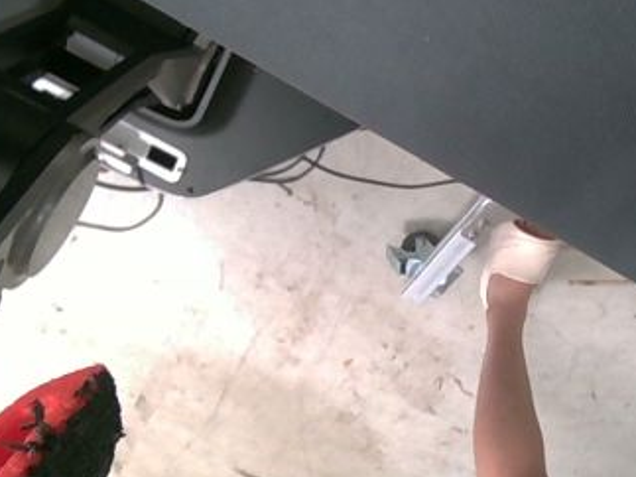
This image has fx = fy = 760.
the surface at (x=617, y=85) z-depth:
21 cm
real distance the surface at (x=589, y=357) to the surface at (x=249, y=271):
77 cm
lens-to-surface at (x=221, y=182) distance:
105 cm
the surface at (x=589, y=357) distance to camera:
160 cm
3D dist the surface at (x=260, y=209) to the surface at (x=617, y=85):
137 cm
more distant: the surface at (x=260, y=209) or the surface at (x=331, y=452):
The surface at (x=331, y=452)
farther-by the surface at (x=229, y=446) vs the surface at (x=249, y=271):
51 cm
